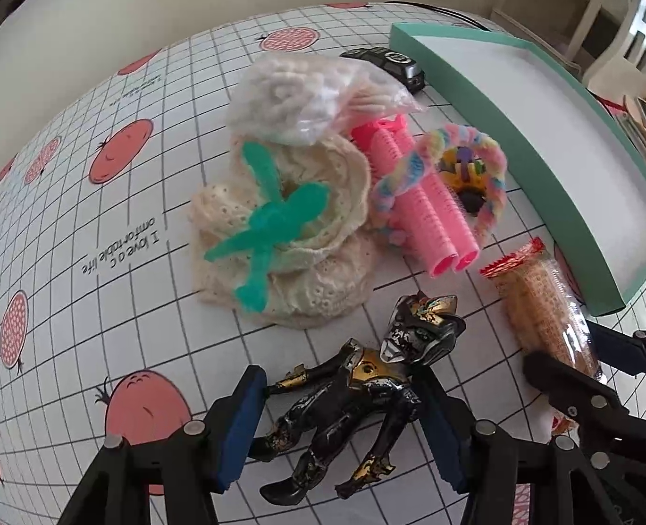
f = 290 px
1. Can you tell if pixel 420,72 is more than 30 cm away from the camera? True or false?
false
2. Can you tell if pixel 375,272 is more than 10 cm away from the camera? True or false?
true
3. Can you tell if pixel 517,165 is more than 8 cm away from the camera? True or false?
true
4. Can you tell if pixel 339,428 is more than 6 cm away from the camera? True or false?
true
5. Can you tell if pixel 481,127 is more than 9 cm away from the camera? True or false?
true
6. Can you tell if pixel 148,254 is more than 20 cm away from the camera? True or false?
false
